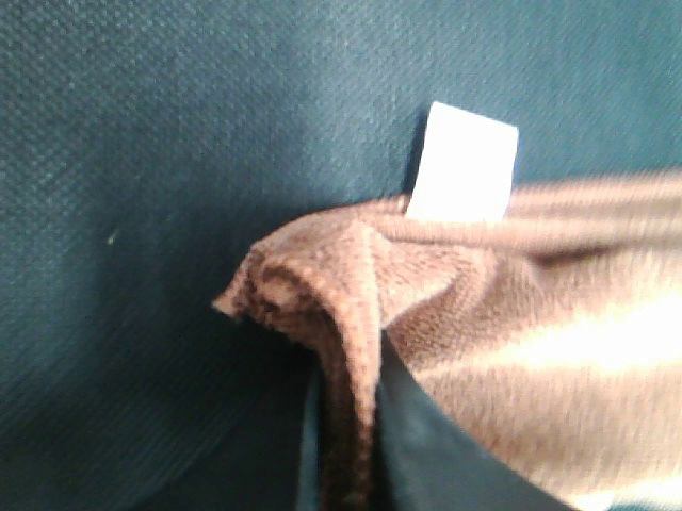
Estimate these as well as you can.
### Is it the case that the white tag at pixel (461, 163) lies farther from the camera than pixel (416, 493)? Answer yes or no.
Yes

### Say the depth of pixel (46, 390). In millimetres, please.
99

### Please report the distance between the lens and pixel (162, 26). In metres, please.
0.111

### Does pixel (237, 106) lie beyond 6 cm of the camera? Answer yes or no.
Yes

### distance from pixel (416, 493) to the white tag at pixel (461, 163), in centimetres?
8.3

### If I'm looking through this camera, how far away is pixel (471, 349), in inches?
4.8

